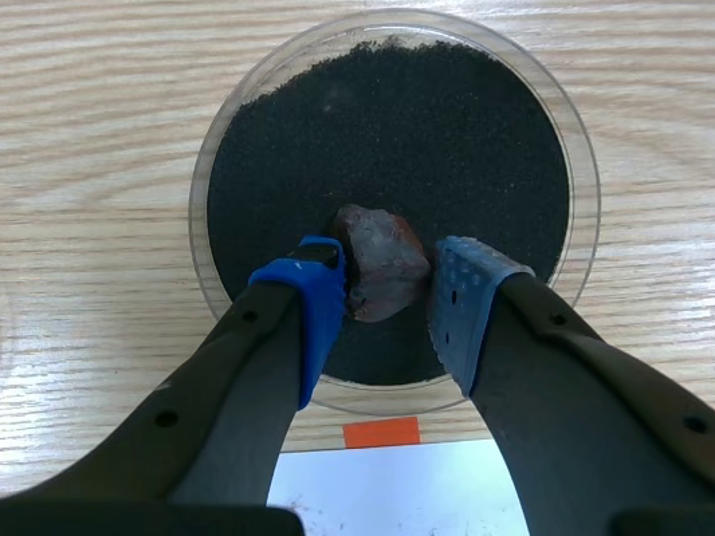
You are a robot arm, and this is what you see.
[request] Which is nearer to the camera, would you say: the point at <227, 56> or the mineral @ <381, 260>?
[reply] the point at <227, 56>
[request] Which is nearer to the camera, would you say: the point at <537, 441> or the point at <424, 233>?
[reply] the point at <537, 441>
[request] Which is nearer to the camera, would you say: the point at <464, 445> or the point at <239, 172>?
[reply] the point at <239, 172>
